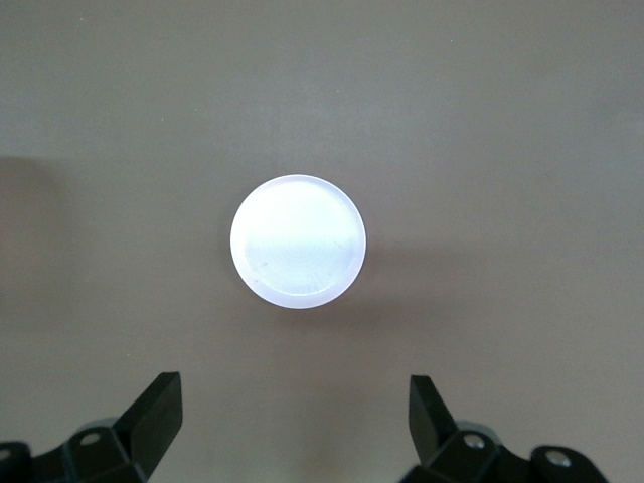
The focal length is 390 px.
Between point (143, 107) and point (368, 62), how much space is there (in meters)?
0.31

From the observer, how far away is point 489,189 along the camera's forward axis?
527mm

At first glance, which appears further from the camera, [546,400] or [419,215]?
[546,400]

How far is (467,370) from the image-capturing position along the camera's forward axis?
56.7 cm

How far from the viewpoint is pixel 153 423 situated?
0.12m

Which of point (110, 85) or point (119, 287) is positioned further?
point (119, 287)

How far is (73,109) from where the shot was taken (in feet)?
1.72

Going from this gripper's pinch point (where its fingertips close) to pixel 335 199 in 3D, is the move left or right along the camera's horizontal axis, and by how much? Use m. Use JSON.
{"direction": "right", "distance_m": 0.026}

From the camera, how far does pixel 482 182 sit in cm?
52.6

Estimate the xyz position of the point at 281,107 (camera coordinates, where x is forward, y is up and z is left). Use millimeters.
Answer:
(518, 181, 58)

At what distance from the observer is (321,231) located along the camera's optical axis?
535mm

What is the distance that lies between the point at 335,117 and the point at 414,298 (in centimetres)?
27.3

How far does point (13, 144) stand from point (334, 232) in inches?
18.17

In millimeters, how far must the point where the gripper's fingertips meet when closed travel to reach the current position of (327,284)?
383

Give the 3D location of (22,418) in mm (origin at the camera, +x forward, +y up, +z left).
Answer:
(602, -273, 470)

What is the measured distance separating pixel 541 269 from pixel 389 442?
33.9 centimetres

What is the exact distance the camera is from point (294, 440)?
59.3 cm

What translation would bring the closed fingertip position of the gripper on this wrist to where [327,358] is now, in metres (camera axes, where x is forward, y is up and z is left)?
(0.407, -0.110, -0.015)

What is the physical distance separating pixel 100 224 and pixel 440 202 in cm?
47.8

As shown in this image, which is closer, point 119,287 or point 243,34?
point 243,34

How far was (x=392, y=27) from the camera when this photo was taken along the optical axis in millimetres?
499

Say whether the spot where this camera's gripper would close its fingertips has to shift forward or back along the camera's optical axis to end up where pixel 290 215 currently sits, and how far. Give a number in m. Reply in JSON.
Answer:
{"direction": "forward", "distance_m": 0.369}

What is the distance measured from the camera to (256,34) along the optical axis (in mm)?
505

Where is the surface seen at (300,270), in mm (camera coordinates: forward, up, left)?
(546, -38, 34)

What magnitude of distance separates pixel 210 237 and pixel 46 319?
0.927 ft
